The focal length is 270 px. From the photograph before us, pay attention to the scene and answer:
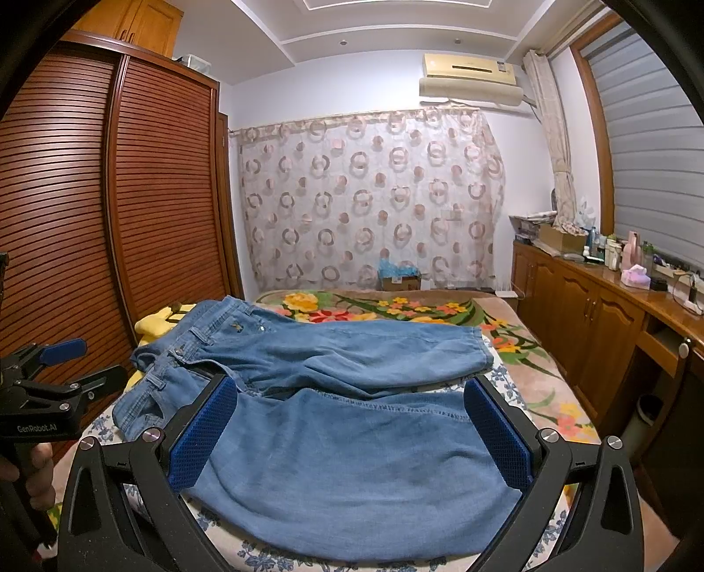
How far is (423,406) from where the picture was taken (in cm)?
32.5

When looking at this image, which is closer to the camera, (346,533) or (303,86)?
(346,533)

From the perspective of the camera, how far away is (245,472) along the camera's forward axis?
240mm

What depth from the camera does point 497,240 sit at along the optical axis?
1.985 m

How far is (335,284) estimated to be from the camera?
2.306 metres

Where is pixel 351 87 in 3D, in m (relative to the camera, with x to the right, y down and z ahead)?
(-0.014, -1.764, 1.787)

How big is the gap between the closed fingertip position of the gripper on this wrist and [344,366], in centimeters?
29.9

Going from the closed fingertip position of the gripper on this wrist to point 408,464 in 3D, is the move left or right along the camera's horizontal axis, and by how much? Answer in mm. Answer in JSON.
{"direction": "right", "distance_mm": 59}

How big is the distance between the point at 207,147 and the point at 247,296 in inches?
62.75

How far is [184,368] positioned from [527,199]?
7.981ft

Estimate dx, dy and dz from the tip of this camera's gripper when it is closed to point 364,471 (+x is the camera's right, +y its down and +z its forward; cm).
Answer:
(1.2, 14.7, 12.2)

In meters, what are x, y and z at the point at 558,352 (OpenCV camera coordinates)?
(1.219, 0.317, 1.271)

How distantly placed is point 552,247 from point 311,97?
220.4cm

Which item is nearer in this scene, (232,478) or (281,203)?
(232,478)

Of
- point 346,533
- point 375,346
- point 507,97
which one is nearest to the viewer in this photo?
point 346,533

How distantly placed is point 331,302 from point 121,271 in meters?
1.075

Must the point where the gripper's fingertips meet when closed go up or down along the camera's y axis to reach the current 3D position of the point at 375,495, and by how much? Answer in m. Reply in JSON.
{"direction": "down", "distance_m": 0.159}

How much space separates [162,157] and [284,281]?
162.0 centimetres

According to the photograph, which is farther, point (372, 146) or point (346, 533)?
point (372, 146)

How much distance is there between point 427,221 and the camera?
2.029 metres

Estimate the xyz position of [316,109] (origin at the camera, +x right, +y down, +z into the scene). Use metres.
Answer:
(-0.311, -1.598, 1.897)

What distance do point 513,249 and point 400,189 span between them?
1.054m

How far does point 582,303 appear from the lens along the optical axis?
3.507 feet

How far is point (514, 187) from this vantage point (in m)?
1.816

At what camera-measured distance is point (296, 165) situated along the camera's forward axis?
2.072 meters

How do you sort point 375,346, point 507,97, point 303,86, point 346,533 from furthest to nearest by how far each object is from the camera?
1. point 303,86
2. point 507,97
3. point 375,346
4. point 346,533

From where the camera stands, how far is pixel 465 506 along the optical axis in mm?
186
